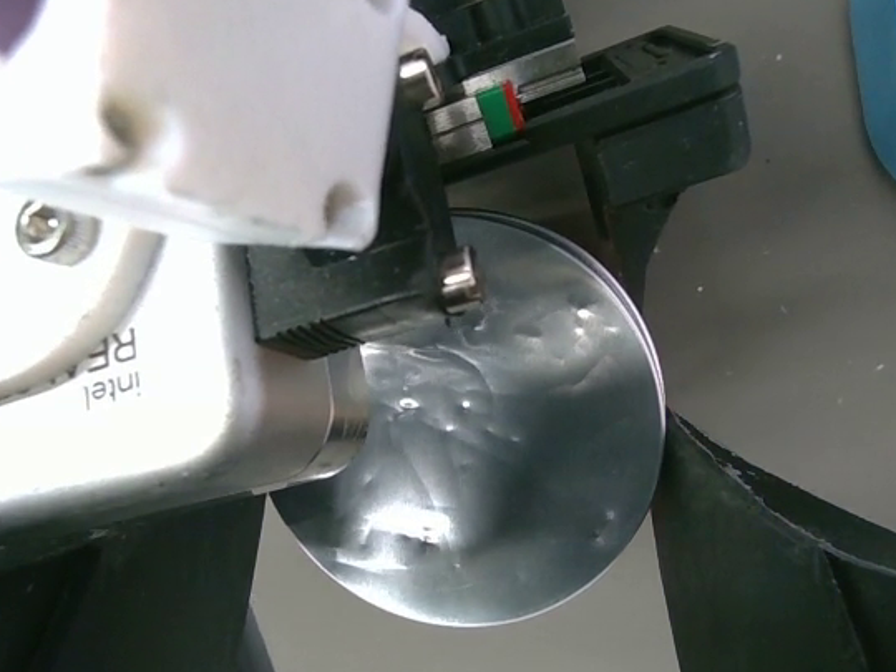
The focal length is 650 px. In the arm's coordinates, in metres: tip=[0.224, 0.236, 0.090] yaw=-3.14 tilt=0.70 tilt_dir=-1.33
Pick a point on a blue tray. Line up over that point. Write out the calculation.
Blue tray: pixel (883, 30)
Where the gripper would land: (463, 423)
Error right in the image ≈ 0.094 m
Error up in the image ≈ 0.093 m
Image right, in the arm's axes = (cos(yaw), sin(yaw)) = (cos(-3.14), sin(-3.14)) = (-1.000, -0.002)
Image up, in the arm's axes = (-sin(yaw), cos(yaw)) = (0.002, -1.000)
Move = error right × image right + error up × image up = 0.094 × (-1.000, -0.002) + 0.093 × (0.002, -1.000) = (-0.094, -0.093) m
Target = tip + move = (0.224, 0.236) + (-0.094, -0.093) = (0.130, 0.143) m
Distance to move = √((-0.094)² + (-0.093)²) = 0.132 m
Already lined up (within 0.02 m)? 0.132 ≥ 0.02, so no
